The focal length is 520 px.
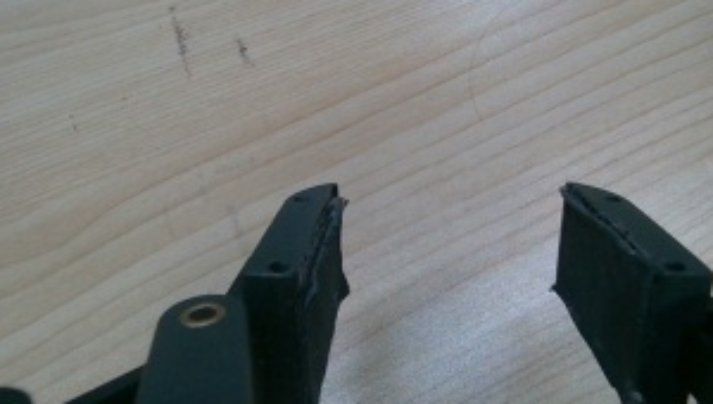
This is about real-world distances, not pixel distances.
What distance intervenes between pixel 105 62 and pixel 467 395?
0.568ft

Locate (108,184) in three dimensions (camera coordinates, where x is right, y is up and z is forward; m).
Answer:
(-0.079, 0.006, 0.172)

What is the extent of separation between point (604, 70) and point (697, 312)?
0.117 metres

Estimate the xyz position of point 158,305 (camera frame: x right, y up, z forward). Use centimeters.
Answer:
(-5.5, -2.9, 14.8)

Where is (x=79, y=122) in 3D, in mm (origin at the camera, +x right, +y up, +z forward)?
(-96, 28, 186)

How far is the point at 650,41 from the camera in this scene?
166mm

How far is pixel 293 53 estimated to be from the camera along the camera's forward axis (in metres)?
0.188

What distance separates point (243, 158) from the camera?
0.168 meters

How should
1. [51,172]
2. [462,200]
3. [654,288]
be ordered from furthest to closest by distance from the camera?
[51,172]
[462,200]
[654,288]

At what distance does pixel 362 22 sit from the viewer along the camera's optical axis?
19.0 centimetres

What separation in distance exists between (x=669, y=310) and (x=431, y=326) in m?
0.071

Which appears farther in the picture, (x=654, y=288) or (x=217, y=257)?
(x=217, y=257)

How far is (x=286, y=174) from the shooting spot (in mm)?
163

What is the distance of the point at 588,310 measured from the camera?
0.089 m

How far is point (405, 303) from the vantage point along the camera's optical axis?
0.450 ft

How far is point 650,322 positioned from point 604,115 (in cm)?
10.2

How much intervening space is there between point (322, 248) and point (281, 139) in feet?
0.296

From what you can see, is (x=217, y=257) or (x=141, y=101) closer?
(x=217, y=257)

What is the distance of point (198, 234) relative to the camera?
0.157 meters

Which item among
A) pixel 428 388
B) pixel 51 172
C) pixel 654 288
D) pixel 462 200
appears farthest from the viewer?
pixel 51 172

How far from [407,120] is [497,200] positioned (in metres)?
0.040

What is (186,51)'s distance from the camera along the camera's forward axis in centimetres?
19.6

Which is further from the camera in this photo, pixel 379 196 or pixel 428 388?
pixel 379 196
